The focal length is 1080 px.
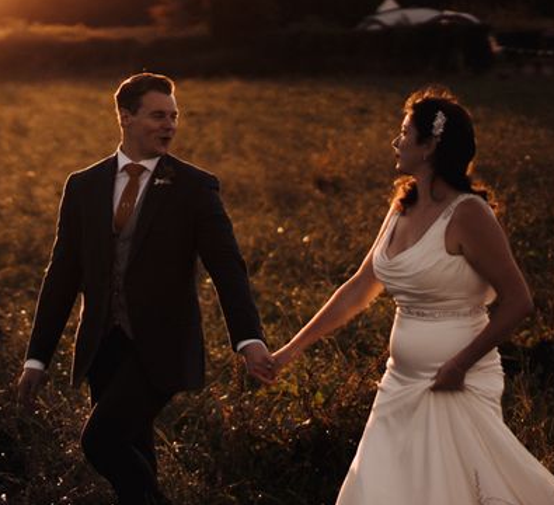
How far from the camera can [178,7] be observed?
2371 inches

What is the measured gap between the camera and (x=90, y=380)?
454cm

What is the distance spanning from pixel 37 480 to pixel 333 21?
63.6 metres

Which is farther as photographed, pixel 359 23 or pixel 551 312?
pixel 359 23

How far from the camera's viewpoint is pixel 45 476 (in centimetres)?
519

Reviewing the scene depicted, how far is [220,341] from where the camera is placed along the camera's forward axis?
7663 mm

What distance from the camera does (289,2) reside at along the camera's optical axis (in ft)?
218

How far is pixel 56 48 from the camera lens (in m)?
43.8

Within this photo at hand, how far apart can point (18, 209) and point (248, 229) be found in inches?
134

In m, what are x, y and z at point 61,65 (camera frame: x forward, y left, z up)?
(43.48, 8.59, 7.42)

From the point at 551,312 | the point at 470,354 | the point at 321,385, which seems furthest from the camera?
the point at 551,312

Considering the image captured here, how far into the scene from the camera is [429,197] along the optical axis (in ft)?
13.7

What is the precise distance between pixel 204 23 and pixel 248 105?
102ft

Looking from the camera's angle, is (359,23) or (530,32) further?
(359,23)

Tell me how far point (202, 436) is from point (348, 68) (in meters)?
35.3

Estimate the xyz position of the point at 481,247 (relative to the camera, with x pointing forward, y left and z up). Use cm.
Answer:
(399, -74, 2)

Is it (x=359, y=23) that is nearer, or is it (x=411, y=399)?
(x=411, y=399)

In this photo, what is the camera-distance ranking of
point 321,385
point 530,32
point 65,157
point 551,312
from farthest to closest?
point 530,32 → point 65,157 → point 551,312 → point 321,385

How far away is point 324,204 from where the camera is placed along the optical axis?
41.9ft

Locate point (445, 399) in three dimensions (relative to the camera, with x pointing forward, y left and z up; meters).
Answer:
(4.10, -0.64, -0.56)

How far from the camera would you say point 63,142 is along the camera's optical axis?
792 inches

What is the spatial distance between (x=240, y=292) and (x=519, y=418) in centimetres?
202

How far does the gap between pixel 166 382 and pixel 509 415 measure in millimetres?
2352
